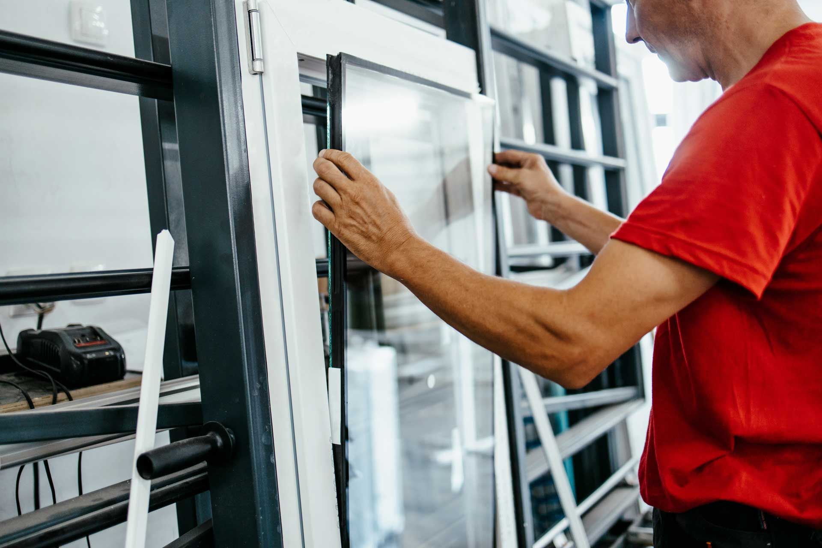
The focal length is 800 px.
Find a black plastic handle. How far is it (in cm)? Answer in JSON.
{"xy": [188, 452], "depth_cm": 85.4}
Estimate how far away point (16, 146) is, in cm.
123.8
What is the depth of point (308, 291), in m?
0.96
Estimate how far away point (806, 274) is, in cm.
90.0
